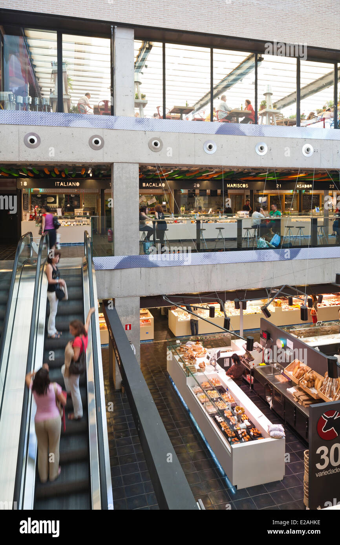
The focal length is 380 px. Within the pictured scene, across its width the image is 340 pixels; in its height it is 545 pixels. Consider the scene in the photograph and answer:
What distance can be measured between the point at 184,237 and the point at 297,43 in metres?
7.01

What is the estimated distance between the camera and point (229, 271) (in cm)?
1195

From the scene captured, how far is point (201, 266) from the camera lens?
1166cm

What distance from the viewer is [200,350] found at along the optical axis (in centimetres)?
1143

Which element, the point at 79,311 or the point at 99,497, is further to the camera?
the point at 79,311

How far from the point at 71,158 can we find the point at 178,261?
4.20 meters

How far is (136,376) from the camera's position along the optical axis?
22.9ft

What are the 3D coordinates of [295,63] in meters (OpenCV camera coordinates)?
(4.12, -6.84, 12.37)

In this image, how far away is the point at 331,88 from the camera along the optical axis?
42.3 ft

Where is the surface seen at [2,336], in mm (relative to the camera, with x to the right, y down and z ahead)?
(-2587, 995, 5828)

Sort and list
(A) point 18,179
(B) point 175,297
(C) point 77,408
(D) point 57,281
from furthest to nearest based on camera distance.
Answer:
(A) point 18,179, (B) point 175,297, (D) point 57,281, (C) point 77,408

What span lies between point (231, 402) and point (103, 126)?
7901 millimetres

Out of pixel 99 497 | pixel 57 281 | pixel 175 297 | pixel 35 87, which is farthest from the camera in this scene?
pixel 175 297

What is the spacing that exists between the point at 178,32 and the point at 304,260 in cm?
797

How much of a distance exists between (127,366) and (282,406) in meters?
4.42

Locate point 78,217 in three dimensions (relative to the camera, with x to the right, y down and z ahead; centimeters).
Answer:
(-403, -243, 1664)

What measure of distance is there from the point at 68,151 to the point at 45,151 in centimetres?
58

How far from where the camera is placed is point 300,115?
12.5 metres

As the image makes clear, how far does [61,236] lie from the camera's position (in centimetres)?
1542

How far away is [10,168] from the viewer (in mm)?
14383

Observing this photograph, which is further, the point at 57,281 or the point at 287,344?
the point at 287,344

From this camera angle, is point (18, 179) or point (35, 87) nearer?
point (35, 87)

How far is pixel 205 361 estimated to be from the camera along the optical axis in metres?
10.9
